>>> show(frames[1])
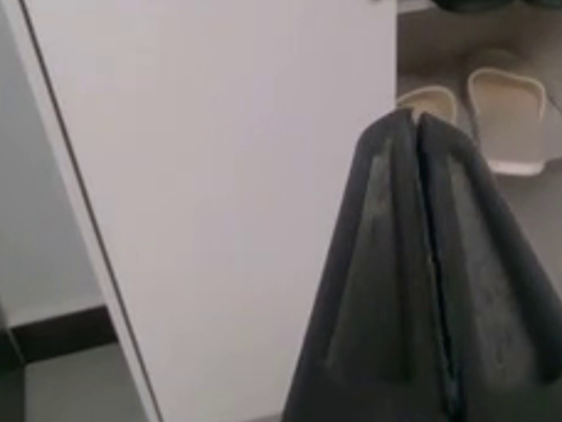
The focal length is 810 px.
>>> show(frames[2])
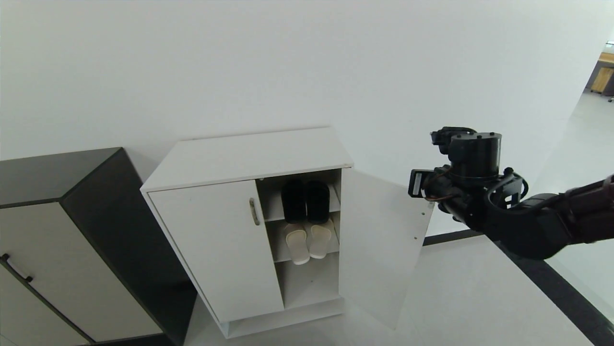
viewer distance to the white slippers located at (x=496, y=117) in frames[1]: 928 millimetres
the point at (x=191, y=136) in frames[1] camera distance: 669 millimetres
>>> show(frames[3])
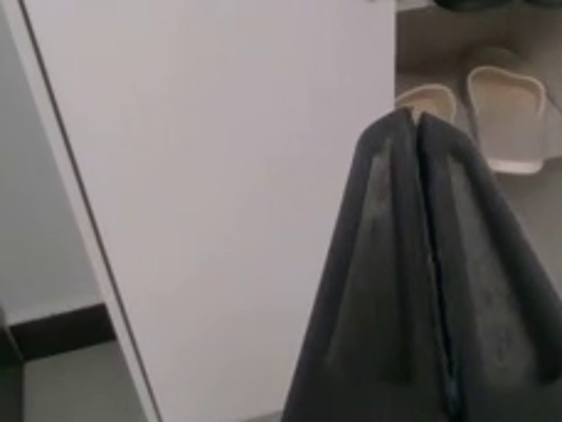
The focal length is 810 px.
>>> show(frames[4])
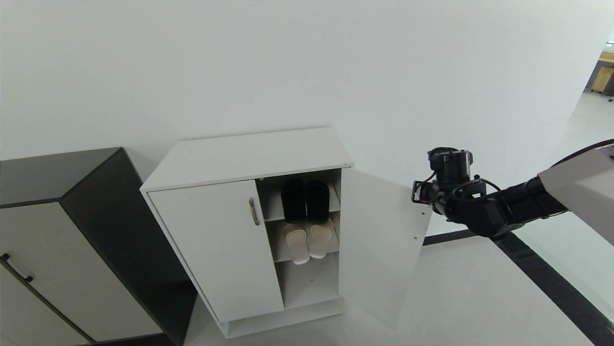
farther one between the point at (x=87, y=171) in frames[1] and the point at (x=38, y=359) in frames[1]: the point at (x=38, y=359) in frames[1]
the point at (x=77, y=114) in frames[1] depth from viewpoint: 632 millimetres
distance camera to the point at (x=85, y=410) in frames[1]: 1186 millimetres
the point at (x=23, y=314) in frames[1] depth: 1214 millimetres
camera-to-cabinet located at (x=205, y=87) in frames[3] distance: 640 millimetres
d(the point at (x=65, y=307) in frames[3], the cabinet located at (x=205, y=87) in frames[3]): 680 millimetres
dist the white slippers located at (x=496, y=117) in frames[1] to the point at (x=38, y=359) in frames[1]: 764 millimetres
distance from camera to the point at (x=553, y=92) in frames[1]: 942 millimetres
